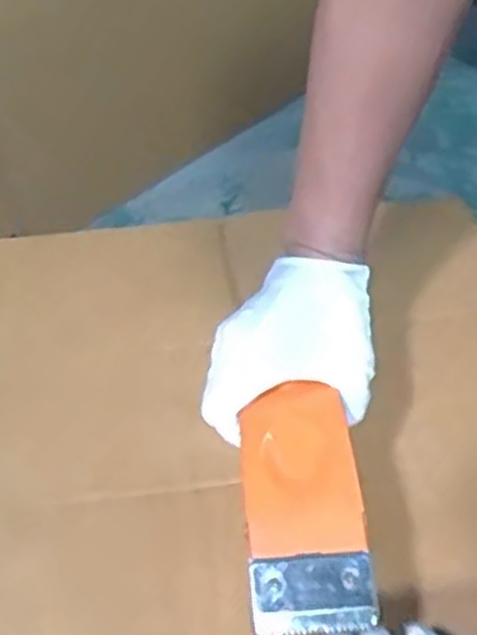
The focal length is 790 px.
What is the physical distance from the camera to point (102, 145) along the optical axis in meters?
1.422

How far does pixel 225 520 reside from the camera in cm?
51.2

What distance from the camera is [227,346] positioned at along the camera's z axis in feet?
1.523

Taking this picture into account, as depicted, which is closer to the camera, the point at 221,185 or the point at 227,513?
the point at 227,513

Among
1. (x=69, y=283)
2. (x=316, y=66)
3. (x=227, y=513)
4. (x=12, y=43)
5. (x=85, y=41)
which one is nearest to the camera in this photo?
(x=316, y=66)

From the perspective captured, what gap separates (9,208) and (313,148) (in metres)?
0.977

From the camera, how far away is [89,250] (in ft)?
2.205

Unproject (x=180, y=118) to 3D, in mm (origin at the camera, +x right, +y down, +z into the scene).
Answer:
(-113, -390, 1514)

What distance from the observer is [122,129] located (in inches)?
56.62

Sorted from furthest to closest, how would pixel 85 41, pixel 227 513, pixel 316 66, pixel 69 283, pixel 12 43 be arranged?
1. pixel 85 41
2. pixel 12 43
3. pixel 69 283
4. pixel 227 513
5. pixel 316 66

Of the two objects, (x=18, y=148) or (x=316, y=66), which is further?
(x=18, y=148)

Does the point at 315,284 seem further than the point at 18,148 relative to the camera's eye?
No

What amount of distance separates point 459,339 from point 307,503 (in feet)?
0.842

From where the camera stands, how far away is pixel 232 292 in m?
0.636

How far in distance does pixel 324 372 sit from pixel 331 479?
67 millimetres

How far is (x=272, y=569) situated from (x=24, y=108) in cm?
104.3

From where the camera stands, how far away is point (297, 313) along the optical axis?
45.5cm

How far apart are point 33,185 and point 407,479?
0.988 m

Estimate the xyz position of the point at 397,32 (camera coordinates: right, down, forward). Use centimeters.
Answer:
(8.2, -14.7, 39.9)

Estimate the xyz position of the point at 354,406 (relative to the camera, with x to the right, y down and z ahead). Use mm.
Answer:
(65, 49, 451)

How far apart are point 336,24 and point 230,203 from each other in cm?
91.9

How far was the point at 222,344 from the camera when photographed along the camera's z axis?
470 mm

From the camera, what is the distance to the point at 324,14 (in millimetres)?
405
